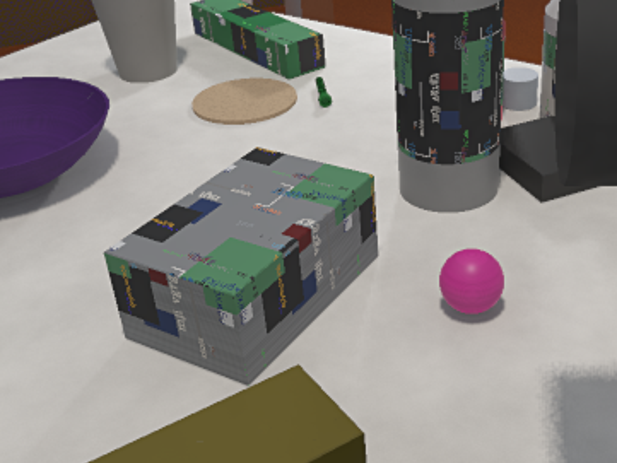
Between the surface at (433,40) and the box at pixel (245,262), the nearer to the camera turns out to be the box at pixel (245,262).
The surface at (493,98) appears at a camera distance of 60.7 centimeters.
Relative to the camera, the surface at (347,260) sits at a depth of 56.6 centimeters.
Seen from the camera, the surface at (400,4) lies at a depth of 58.0 centimeters.
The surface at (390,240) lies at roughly 61.8 centimeters from the camera.
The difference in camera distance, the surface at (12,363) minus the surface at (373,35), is -42.9 centimeters.
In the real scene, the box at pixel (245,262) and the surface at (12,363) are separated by 16.0 centimeters, point to point.
